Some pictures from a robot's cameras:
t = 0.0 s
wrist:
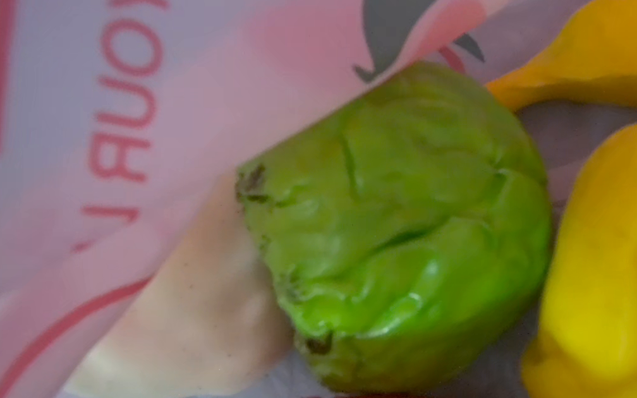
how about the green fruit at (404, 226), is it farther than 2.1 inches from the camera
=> Yes
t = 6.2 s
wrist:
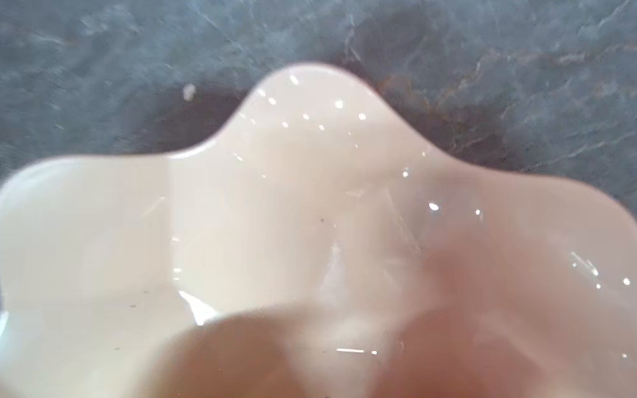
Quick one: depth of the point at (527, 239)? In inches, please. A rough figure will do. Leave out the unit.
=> 5
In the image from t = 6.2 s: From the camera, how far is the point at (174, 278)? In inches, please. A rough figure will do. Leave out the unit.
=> 7
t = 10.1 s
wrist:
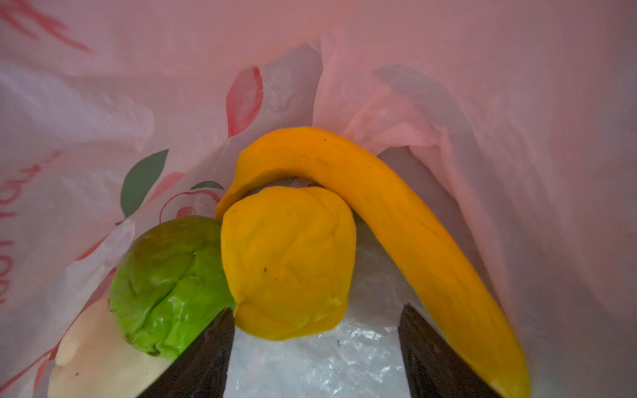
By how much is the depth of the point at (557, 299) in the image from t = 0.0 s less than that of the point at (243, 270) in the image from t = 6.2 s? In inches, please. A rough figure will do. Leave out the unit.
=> 4
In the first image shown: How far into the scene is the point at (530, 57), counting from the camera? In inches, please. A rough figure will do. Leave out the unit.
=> 5
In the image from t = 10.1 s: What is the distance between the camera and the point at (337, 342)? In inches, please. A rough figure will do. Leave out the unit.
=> 5
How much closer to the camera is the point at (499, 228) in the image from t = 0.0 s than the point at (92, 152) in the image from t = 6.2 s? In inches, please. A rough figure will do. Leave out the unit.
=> 6
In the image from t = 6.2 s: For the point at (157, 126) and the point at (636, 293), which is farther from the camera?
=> point at (157, 126)
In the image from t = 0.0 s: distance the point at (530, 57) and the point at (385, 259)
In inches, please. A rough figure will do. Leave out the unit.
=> 3
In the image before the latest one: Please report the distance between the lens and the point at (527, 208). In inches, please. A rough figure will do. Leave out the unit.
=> 5
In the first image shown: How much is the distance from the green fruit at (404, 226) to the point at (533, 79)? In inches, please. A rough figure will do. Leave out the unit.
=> 2
